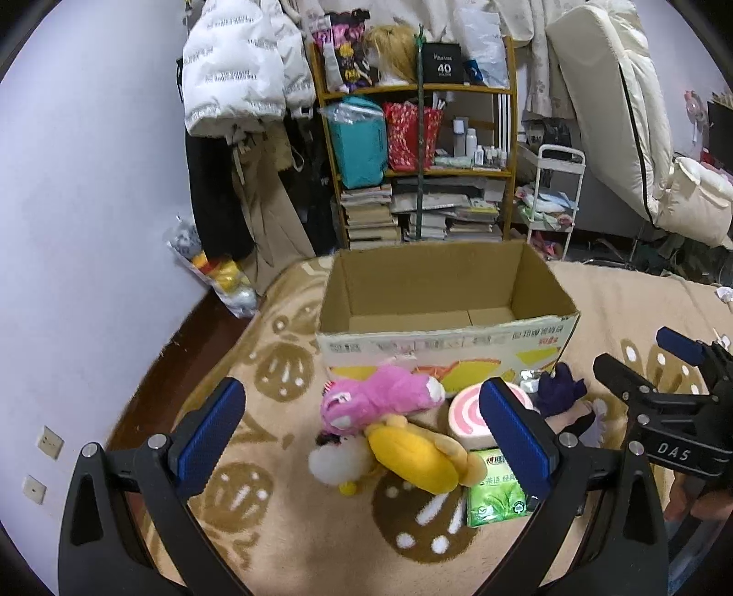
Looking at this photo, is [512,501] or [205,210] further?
[205,210]

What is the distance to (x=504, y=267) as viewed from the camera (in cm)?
33.8

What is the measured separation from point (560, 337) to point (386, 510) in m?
0.232

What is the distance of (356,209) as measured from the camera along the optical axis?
104.3cm

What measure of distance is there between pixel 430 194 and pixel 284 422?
3.239ft

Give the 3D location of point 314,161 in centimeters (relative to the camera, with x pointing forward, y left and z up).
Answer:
(103.7, 19.4, 55.2)

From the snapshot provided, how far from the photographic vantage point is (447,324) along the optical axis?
1.200ft

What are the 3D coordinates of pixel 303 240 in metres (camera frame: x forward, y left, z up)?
(1.067, 0.231, 0.224)

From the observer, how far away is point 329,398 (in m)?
0.243

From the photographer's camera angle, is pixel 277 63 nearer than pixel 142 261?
Yes

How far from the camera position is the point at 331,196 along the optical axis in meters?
1.080

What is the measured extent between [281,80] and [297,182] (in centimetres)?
48.5

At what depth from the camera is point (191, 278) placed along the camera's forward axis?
1033 mm

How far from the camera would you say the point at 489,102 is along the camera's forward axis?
89.3cm

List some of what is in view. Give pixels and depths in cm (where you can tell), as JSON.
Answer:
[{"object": "purple-haired doll", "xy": [561, 390], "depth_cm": 20.3}, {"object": "green tissue pack", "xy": [495, 494], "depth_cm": 18.0}, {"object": "pink plush", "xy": [380, 396], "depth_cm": 21.6}, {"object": "open cardboard box", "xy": [446, 293], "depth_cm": 36.8}, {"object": "wooden shelf", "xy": [458, 172], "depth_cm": 90.8}, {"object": "beige blanket", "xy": [284, 540]}]

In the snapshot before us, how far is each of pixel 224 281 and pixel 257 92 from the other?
703mm

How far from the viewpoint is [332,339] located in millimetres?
228

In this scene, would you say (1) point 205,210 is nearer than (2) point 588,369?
No
